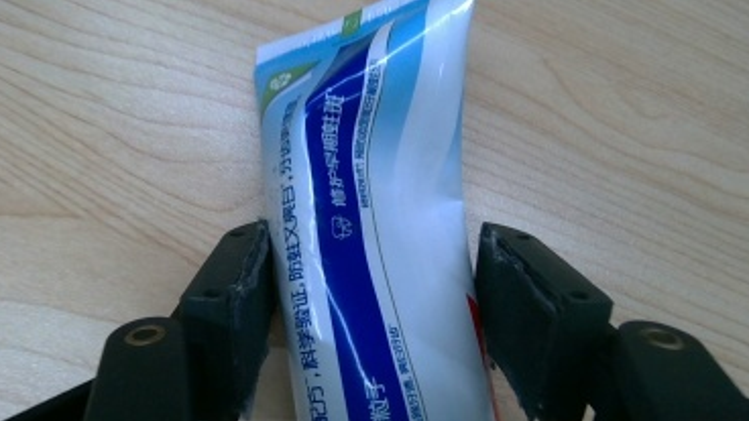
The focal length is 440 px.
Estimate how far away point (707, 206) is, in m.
0.13
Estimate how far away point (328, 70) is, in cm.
9.7
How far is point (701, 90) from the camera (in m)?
0.13
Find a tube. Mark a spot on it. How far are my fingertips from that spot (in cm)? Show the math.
Where the fingertips would meet: at (374, 267), depth ≈ 11.2 cm
Tube: at (371, 251), depth ≈ 8.9 cm
Forward = object depth - fingertip depth = 8.9 - 11.2 = -2.3 cm
Right of the fingertips ≈ -0.2 cm
Down from the fingertips ≈ -0.5 cm
Straight-line distance = √(forward² + right² + down²) = √((-2.3)² + (-0.2)² + (-0.5)²) = 2.4 cm
